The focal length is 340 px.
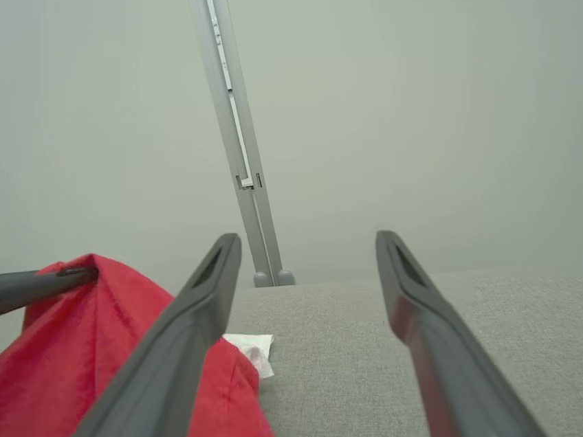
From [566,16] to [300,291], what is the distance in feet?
2.441

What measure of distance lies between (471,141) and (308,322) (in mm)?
569

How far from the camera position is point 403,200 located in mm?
798

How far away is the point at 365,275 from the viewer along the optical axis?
871 millimetres

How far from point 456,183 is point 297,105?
15.94 inches

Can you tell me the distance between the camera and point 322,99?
75.1cm

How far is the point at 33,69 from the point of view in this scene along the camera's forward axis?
0.820 m

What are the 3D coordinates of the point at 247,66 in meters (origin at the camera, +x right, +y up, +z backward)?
(-0.098, 0.338, -0.751)

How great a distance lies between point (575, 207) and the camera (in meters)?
0.746

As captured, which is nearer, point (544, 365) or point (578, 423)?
point (578, 423)

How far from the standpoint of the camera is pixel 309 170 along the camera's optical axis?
80.8 cm

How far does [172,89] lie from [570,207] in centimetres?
95.6

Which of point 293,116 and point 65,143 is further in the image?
point 65,143

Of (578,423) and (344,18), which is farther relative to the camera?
(344,18)

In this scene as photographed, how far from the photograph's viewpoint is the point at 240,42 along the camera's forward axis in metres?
0.737

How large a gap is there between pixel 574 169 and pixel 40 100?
1.281 meters

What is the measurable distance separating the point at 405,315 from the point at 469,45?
0.778 m

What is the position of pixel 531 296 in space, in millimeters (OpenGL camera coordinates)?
(300, -98, -414)

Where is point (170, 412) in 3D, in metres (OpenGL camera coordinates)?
(-0.022, -0.036, -0.062)

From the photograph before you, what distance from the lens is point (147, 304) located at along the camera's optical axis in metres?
0.248

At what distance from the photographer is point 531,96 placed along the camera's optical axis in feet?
2.258

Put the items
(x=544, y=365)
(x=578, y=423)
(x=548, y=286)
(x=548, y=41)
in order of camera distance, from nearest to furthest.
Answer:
(x=578, y=423) → (x=544, y=365) → (x=548, y=286) → (x=548, y=41)

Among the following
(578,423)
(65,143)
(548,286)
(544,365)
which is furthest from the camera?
(65,143)
